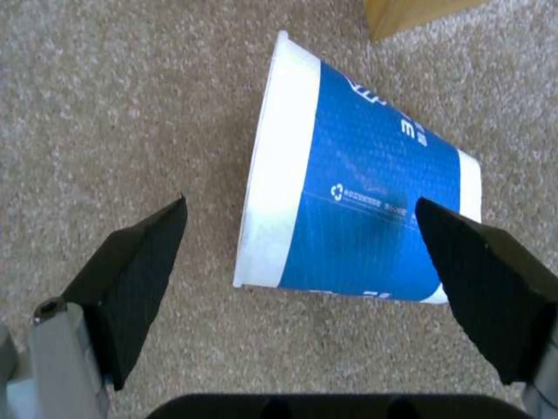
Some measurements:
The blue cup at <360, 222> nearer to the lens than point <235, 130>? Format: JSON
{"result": true}
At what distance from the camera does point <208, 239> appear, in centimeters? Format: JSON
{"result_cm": 17.9}
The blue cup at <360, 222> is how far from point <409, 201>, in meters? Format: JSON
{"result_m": 0.024}
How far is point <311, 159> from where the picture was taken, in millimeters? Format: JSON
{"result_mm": 111}
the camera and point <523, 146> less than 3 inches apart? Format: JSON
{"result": false}
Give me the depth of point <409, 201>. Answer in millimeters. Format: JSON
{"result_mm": 123}
